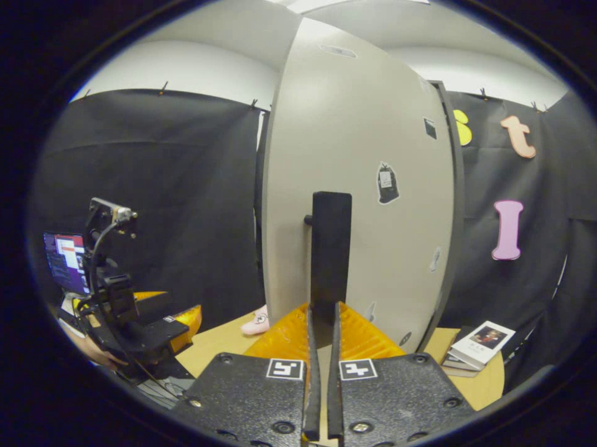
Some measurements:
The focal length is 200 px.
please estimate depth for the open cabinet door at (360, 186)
0.171 meters
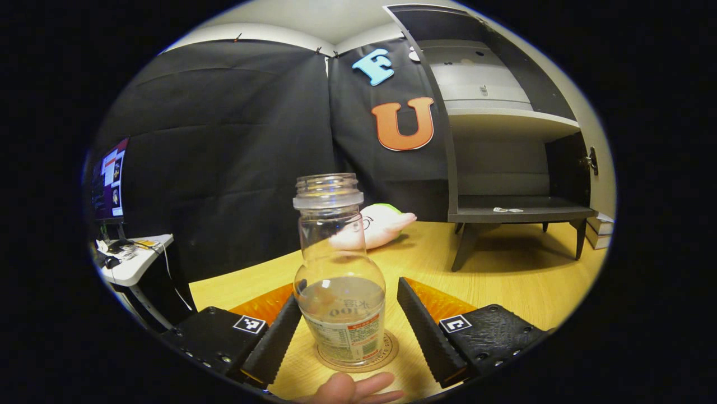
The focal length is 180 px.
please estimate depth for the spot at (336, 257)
0.096 meters
